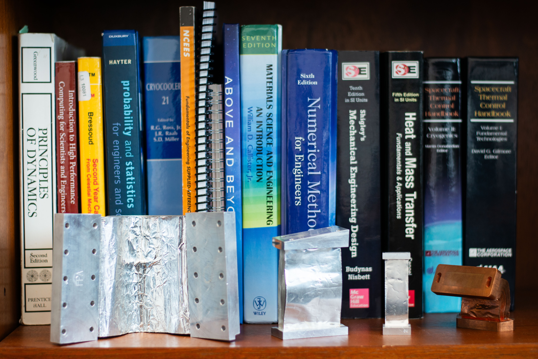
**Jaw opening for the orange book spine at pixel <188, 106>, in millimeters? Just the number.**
11

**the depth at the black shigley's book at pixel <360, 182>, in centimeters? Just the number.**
59.1

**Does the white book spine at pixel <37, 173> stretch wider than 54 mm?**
No

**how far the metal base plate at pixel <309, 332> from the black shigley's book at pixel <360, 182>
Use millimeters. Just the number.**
137

